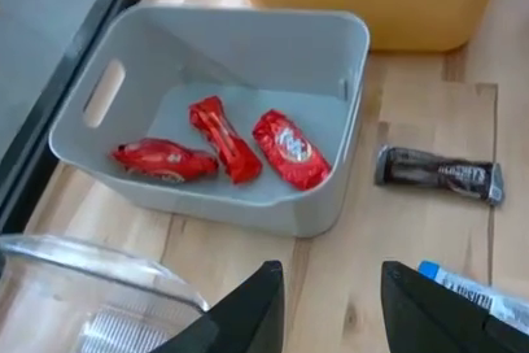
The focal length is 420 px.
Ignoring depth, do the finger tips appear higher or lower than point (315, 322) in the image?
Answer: Higher.
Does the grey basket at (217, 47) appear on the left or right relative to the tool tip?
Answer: Left.
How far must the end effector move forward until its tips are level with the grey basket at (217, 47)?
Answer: 25.8 centimeters.
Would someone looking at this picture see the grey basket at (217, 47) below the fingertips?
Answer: No.
